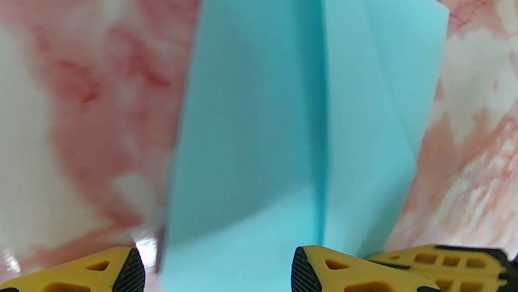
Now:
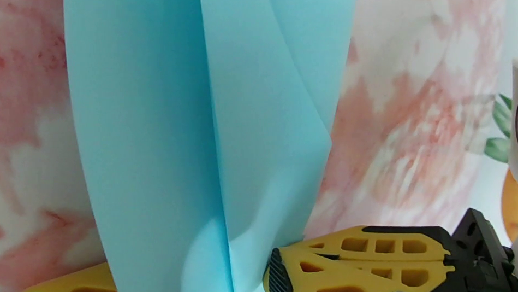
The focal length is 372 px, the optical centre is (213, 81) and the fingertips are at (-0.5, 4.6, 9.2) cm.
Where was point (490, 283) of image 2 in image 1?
out of view
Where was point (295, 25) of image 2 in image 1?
[395, 66]
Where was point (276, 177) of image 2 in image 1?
[367, 194]
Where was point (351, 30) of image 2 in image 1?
[439, 71]
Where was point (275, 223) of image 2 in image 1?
[361, 235]
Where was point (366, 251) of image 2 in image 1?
[434, 265]
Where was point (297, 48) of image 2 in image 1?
[396, 86]
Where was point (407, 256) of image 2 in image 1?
[468, 271]
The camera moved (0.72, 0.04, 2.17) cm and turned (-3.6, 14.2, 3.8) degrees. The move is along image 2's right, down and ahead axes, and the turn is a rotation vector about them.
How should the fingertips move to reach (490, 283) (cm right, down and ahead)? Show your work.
In image 1: out of view, so can't triangulate
Depth by eye ≈ 7.8 cm
Right of the camera ≈ 9.1 cm
Down from the camera ≈ 6.7 cm
From the fingertips = (right, down, depth) - fingertips = (9.1, 6.7, 7.8) - (-0.5, 4.6, 9.2) = (9.6, 2.1, -1.4) cm
Would closing now pinch that exact spot? no
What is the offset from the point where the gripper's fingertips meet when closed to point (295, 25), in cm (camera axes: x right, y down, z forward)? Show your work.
In image 1: (395, 66)
Lens distortion: small
With the camera's turn undone = (395, 66) rotated by (3.6, -14.2, -3.8) degrees = (290, 36)
Disparity in y = 36 - 25 = 11 px
Pixels from centre = 36 - 81 = -45 px
Depth = (focal length × move down - pixels from centre × move ahead) / disparity = (372 × 0.04 - (-45) × 2.17) / 11 = (14.88 - (-97.65)) / 11 = 112.53 / 11 = 10.2 cm
Right of the camera = (x - centre x) × depth / focal length = (295 - 213) × 10.2 / 372 = 2.2 cm
Down from the camera = (y - centre y) × depth / focal length = (25 - 81) × 10.2 / 372 = -1.5 cm
From the fingertips = (right, down, depth) - fingertips = (2.2, -1.5, 10.2) - (-0.5, 4.6, 9.2) = (2.7, -6.1, 1.0) cm
Would closing now pinch that exact spot? no
